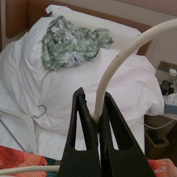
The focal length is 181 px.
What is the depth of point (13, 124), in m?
1.019
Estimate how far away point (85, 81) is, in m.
0.970
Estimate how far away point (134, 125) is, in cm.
118.2
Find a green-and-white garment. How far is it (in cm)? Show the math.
Position in the image: (70, 45)
Endpoints: (42, 39), (96, 55)
Size in the image = √((96 - 42)² + (55 - 39)²) = 56 px
Physical size ≈ 31.1 cm
Distance from the camera = focal length · physical size / size in the image = 181 · 31.1 / 56 = 100.5 cm
